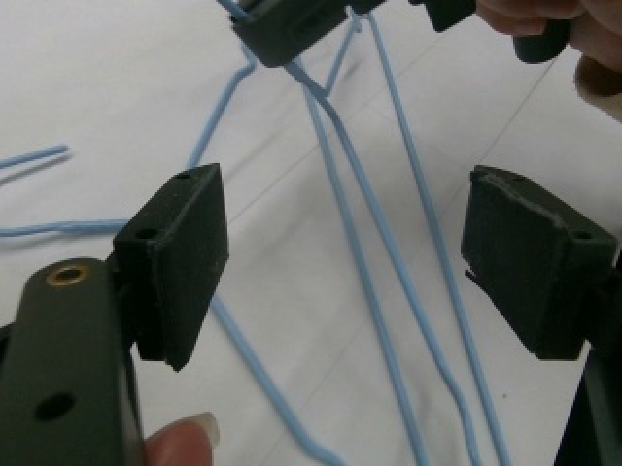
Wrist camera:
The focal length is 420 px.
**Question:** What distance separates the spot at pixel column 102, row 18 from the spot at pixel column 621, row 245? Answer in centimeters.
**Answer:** 40.3 cm

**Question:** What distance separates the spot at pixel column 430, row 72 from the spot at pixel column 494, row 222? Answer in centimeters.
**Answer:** 28.9 cm

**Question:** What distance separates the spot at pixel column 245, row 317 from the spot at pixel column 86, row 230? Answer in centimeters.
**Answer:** 9.6 cm

